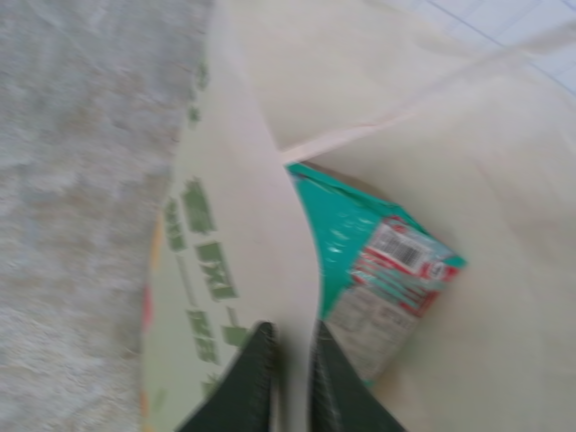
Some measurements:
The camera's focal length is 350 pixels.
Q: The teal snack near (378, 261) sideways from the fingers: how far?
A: Roughly 5.2 cm to the right.
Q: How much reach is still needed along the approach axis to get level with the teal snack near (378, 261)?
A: That'd be 10.3 cm.
